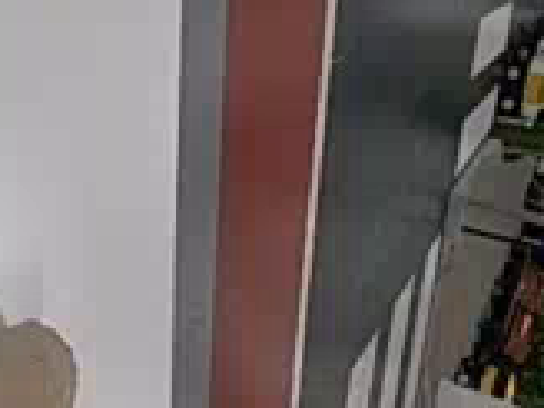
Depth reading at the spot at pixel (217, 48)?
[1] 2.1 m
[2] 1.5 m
1
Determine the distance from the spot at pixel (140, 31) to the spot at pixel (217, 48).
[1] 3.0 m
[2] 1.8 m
2
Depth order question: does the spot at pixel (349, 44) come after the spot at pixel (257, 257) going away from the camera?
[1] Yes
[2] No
1
